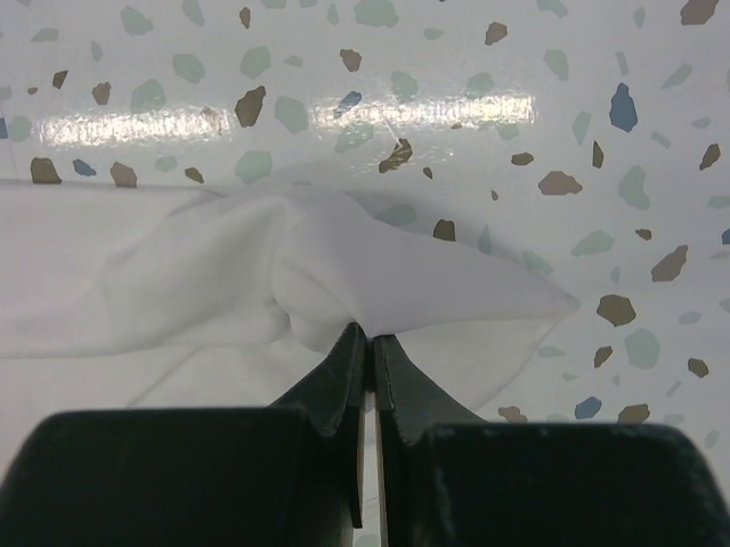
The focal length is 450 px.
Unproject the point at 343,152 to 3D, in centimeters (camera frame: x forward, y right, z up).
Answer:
(21.7, -1.5, 6.2)

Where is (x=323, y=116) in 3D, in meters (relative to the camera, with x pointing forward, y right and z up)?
(0.213, -0.024, 0.078)

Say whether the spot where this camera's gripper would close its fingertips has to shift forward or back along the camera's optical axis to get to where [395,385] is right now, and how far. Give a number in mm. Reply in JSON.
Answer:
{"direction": "back", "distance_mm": 58}

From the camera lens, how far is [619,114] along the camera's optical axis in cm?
21.0

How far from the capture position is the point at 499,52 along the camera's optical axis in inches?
8.05

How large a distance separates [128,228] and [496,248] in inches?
7.33

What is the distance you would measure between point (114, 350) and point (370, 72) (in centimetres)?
19.3

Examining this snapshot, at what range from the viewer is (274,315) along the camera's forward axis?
0.753ft

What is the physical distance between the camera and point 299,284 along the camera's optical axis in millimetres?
205

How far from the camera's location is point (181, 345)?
0.242 metres

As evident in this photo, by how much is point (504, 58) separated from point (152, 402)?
10.15 inches

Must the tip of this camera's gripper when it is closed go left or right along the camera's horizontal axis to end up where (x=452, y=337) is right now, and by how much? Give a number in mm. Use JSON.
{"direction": "right", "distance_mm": 42}

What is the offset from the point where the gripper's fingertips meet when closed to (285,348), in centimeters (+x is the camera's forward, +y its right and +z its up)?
(9.1, -4.6, -1.8)

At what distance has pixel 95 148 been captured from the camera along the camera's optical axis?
219 mm

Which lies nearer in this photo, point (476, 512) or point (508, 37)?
point (476, 512)

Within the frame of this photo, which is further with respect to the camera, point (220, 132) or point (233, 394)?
point (233, 394)

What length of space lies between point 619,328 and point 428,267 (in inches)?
4.45

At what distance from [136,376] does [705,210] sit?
1.018 feet

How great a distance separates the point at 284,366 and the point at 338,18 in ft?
0.570

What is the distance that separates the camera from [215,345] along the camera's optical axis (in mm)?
239

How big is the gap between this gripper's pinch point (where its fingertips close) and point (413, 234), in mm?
81

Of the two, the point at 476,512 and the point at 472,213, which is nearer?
the point at 476,512

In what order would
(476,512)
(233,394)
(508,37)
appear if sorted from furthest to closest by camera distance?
(233,394)
(508,37)
(476,512)

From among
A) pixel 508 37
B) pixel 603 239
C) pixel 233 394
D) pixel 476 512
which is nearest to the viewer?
pixel 476 512

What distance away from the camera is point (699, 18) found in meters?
0.199

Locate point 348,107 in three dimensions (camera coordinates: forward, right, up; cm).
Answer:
(21.2, -1.2, 8.2)

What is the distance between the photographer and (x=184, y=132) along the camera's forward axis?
0.709ft
